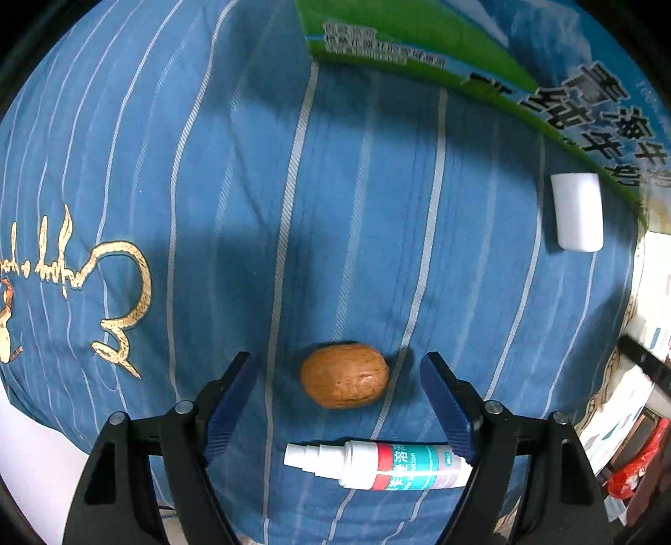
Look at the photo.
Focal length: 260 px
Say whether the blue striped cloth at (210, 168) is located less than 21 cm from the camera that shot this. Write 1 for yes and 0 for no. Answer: 1
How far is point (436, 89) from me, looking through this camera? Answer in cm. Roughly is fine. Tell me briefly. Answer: Maybe 9 cm.
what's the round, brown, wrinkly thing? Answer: a walnut
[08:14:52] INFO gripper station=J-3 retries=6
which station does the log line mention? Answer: J-3
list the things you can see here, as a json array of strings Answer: ["walnut", "small white bottle with a red and teal label", "white cylindrical object", "blue striped cloth", "green and blue plastic package", "black gripper fingers"]
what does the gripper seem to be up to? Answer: it seems to be reaching toward the small items on the striped fabric, probably to pick one up.
